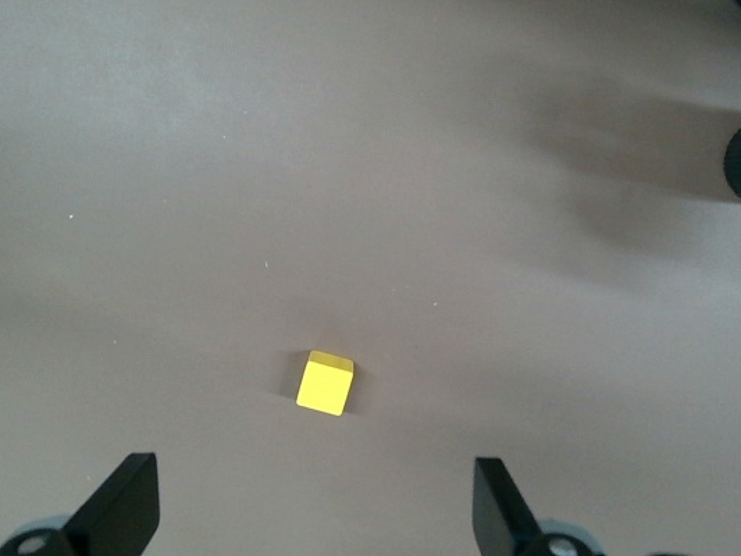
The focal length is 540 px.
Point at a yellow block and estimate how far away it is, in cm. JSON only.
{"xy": [327, 380], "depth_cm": 57.1}
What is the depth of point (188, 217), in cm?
59.3
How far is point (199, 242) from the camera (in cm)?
59.6
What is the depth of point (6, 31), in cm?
56.8
